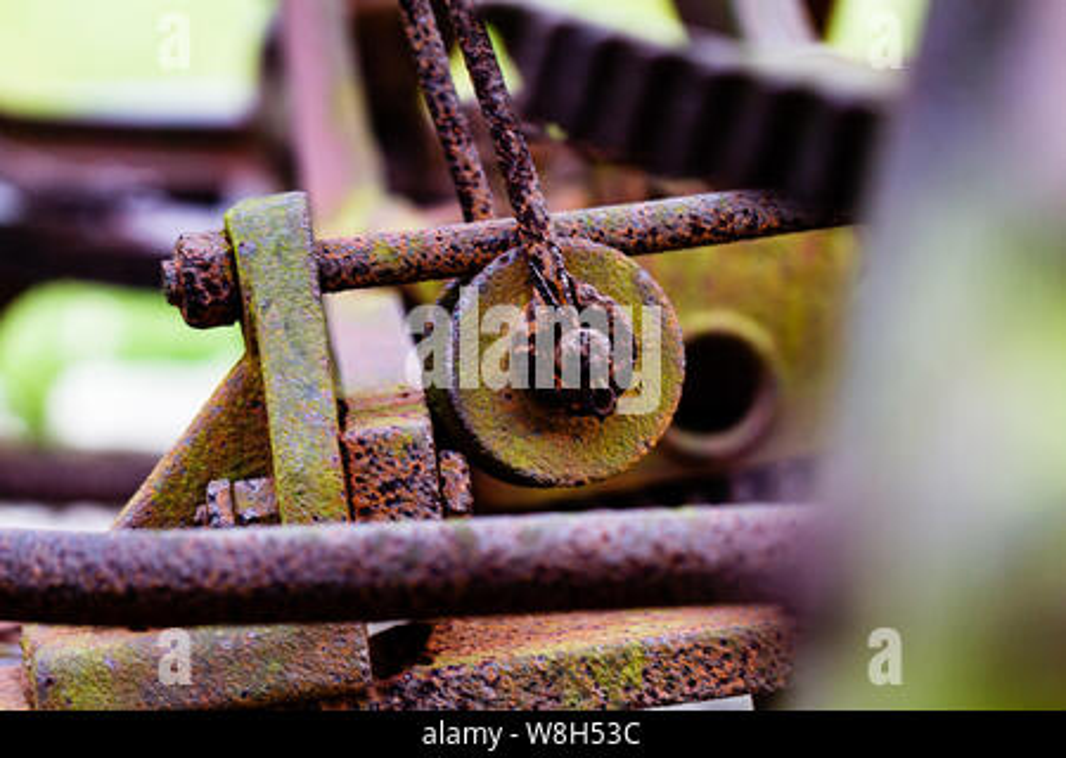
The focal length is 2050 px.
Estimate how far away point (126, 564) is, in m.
0.469
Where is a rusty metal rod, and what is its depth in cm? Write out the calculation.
Position in the image: (491, 240)
Edge pixels: (164, 283), (846, 216)
Apparent size = sqrt((846 - 164)^2 + (283 - 216)^2) = 685 px
Real size: about 19.7 cm
Depth = focal length * real size / apparent size = 2050 * 19.7 / 685 = 59.0 cm
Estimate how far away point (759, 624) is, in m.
0.603
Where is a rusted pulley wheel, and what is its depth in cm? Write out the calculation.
Position in the image: (546, 425)
Edge pixels: (448, 427), (676, 323)
Apparent size = sqrt((676 - 448)^2 + (427 - 323)^2) = 251 px
Real size: about 7.1 cm
Depth = focal length * real size / apparent size = 2050 * 7.1 / 251 = 58.0 cm
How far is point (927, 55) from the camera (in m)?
0.393
